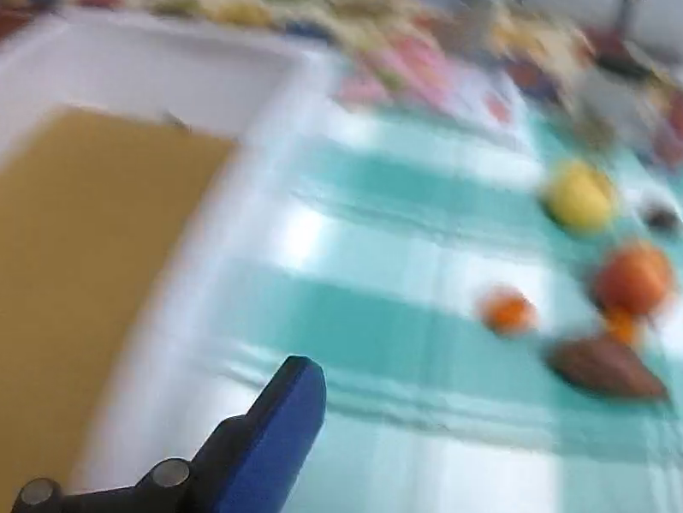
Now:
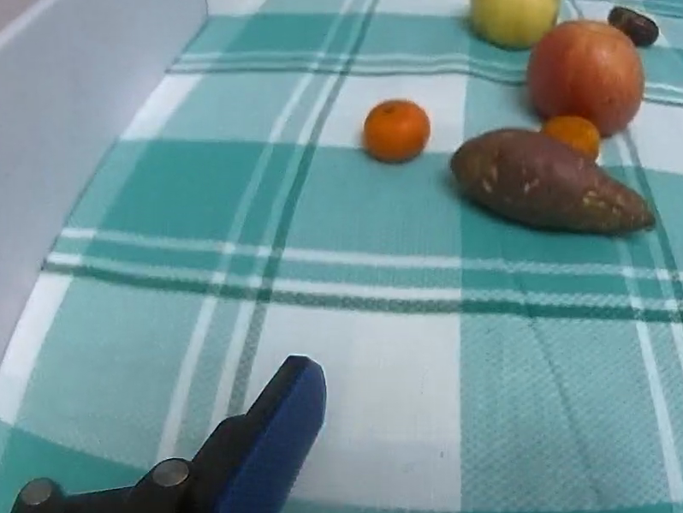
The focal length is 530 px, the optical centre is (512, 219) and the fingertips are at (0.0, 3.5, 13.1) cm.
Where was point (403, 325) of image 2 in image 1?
[517, 458]
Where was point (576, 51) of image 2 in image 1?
[628, 265]
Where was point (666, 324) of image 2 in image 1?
[671, 468]
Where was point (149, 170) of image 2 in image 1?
[308, 305]
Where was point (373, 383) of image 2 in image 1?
[499, 497]
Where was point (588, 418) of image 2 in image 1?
out of view
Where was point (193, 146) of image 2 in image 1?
[340, 289]
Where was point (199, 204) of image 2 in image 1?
[358, 344]
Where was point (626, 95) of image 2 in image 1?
[656, 298]
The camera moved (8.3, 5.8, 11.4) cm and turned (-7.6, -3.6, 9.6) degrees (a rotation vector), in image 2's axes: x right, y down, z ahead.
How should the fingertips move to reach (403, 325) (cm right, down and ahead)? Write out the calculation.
In image 1: (517, 458)
Lens distortion: large, but it has little effect on this depth
Corrected for the turn = (517, 458) rotated by (7.6, 3.6, -9.6) degrees = (582, 372)
Parallax in x = 582 - 403 = 179 px
Pixels from centre = 582 - 512 = 70 px
Depth = (focal length * move right - pixels from centre * move ahead) / parallax = (530 * 8.3 - 70 * 11.4) / 179 = (4399 - 798) / 179 = 3601 / 179 = 20.1 cm
Right of the camera: about -4.3 cm
Down from the camera: about 4.2 cm
Offset = (right, down, depth) - fingertips = (-4.3, 4.2, 20.1) - (0.0, 3.5, 13.1) = (-4.3, 0.7, 7.0) cm
Would the fingertips close on that exact spot? no
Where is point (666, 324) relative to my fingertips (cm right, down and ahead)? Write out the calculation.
In image 1: (671, 468)
Lens distortion: too large to triangulate
Estimated depth: about 21.0 cm
Right of the camera: about 6.4 cm
Down from the camera: about 4.3 cm
Offset = (right, down, depth) - fingertips = (6.4, 4.3, 21.0) - (0.0, 3.5, 13.1) = (6.4, 0.8, 7.9) cm
Would the fingertips close on that exact spot? no
